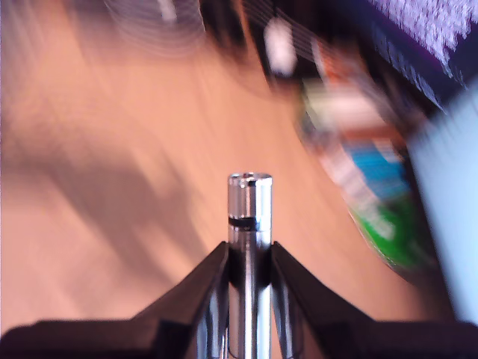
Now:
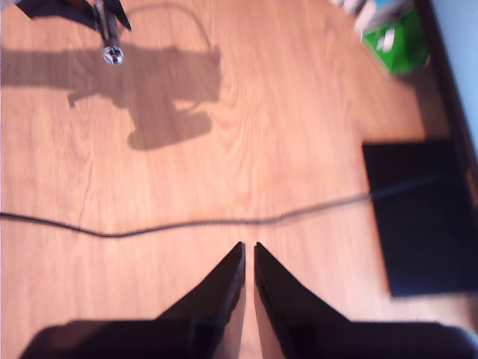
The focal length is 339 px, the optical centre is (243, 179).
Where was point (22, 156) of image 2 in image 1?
out of view
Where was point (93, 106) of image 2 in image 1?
[75, 238]
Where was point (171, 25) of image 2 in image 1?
[178, 172]
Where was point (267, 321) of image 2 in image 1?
on the gripper
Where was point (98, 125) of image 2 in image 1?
[73, 259]
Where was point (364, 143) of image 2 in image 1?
hidden
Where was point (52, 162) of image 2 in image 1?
[7, 294]
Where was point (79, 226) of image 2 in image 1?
out of view
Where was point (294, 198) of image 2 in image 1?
out of view
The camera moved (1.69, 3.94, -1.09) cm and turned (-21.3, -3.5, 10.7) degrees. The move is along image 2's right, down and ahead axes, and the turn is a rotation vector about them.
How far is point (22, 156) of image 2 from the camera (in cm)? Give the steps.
In image 1: out of view, so can't triangulate
Depth by eye ≈ 38.5 cm
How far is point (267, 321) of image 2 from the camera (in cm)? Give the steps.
In image 1: it moves with the camera, so can't triangulate
Depth by eye ≈ 9.6 cm
